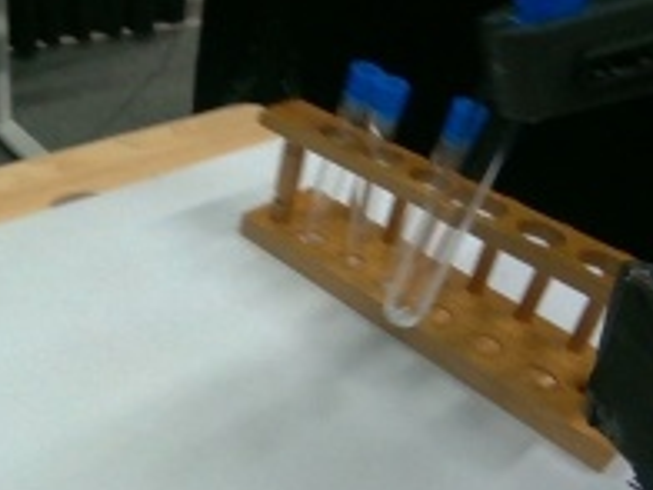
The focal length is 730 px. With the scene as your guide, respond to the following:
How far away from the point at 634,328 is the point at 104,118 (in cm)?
202.2

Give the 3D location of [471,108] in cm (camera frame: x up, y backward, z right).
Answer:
(6.5, -36.4, 6.6)

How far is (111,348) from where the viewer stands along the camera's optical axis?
1.155 feet

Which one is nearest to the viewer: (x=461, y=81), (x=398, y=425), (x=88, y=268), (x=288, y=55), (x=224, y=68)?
(x=398, y=425)

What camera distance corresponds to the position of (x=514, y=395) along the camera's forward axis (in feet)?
1.22

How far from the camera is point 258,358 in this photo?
370mm

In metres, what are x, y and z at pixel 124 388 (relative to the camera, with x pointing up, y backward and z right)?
(-0.068, -0.331, -0.096)

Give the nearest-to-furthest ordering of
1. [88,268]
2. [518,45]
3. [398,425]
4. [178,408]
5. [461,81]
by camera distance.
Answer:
[518,45] < [178,408] < [398,425] < [88,268] < [461,81]

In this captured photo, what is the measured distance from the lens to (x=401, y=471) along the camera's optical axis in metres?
0.33

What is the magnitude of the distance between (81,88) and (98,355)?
1.95 metres

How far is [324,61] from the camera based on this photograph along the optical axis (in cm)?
135.4

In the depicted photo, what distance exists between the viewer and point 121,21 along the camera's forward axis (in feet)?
8.17

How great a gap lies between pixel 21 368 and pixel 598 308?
28.5cm

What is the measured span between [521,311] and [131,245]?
224 millimetres

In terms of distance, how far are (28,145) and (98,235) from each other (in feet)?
4.70

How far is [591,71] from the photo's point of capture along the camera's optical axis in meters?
0.20

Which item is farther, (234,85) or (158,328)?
(234,85)

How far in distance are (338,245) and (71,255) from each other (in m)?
0.16

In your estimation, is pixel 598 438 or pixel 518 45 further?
pixel 598 438

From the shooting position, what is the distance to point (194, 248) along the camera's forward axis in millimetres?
440

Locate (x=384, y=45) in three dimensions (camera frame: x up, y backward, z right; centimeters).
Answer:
(33.0, -124.5, 8.9)

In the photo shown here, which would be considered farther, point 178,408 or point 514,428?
point 514,428

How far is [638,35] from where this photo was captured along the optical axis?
0.19 meters
